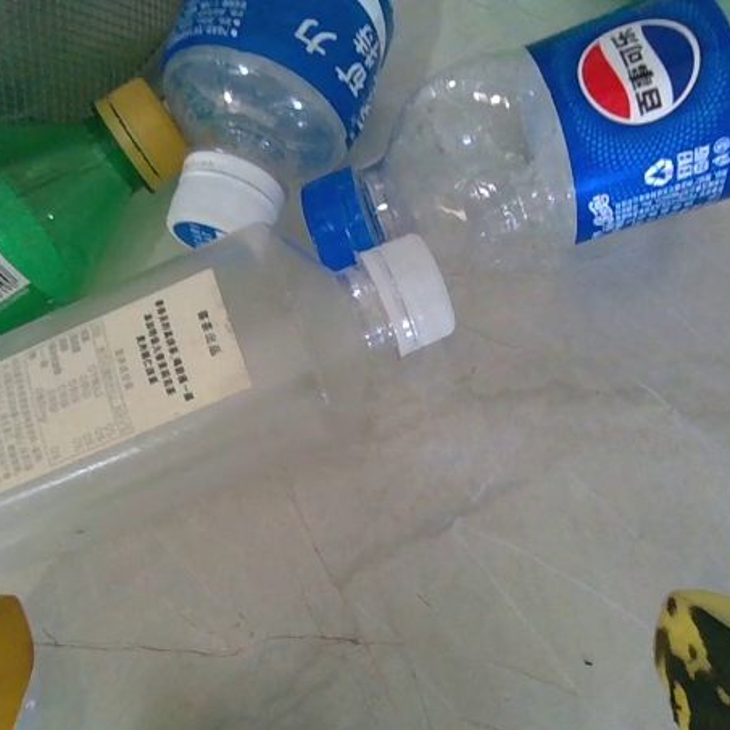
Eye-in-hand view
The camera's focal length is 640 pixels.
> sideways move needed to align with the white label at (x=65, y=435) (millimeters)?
For the white label at (x=65, y=435): 66 millimeters left.
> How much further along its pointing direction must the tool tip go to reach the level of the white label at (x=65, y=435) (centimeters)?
It's 6.4 centimeters.
